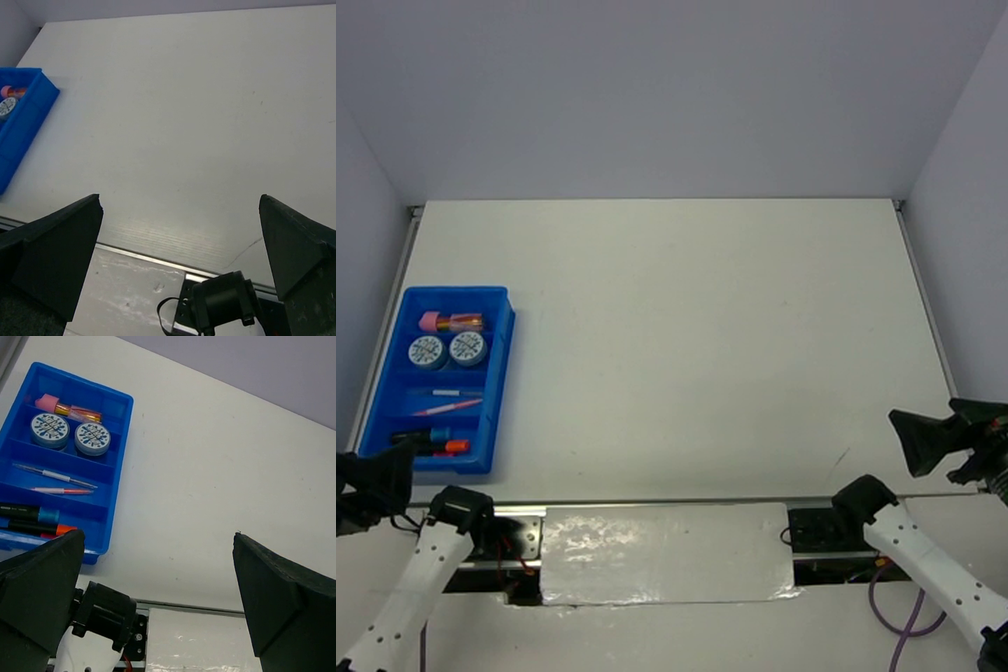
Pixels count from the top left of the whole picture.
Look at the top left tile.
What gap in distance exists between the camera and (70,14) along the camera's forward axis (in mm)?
970

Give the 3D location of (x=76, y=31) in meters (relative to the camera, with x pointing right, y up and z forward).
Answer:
(-0.311, 0.467, 0.953)

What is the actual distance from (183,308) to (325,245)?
0.44 metres

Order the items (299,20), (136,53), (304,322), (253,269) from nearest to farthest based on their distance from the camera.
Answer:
(304,322) → (253,269) → (299,20) → (136,53)

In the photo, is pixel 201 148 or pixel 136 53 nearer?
pixel 201 148

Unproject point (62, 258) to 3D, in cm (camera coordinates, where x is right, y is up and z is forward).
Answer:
(-4.1, -3.5, 10.9)

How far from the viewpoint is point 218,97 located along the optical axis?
637mm

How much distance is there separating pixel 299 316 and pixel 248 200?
431 mm

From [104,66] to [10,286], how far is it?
823 mm

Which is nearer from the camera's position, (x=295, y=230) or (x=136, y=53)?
(x=295, y=230)

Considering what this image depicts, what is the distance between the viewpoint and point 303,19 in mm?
663

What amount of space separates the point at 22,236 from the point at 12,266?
0.043 ft

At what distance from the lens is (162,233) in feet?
1.75

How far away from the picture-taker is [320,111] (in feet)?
1.77

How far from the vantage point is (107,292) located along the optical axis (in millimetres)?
515

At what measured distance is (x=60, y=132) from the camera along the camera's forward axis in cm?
75.1

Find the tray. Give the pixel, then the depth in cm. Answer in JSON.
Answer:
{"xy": [25, 131], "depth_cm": 74.4}

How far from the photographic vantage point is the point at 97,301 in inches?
20.22
